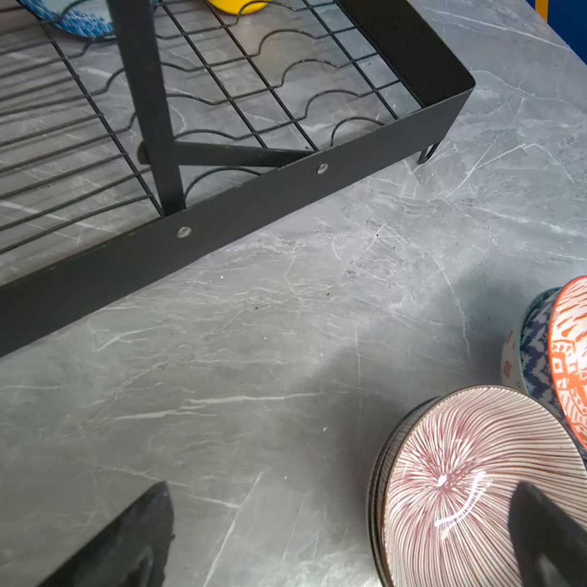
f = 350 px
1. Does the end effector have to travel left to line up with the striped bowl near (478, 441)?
No
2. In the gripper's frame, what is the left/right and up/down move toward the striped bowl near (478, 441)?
Go 0.082 m right and 0.073 m down.
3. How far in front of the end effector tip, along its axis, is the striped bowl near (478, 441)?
That'd be 0.088 m.
